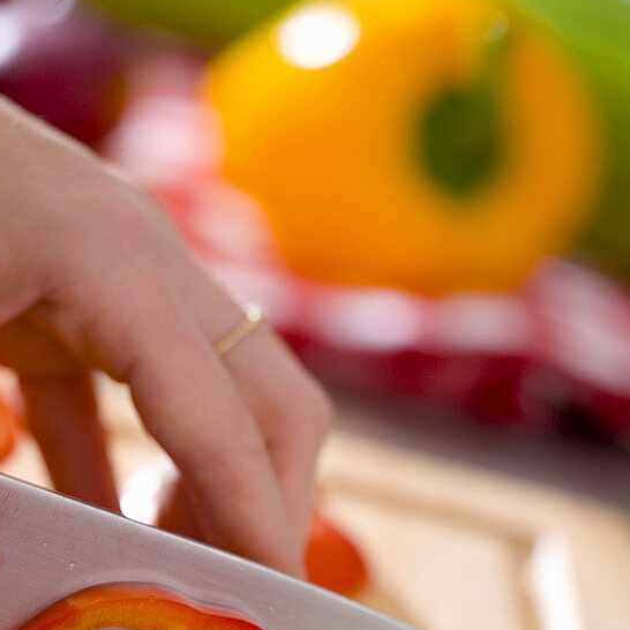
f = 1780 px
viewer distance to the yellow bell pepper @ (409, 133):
41.9 centimeters
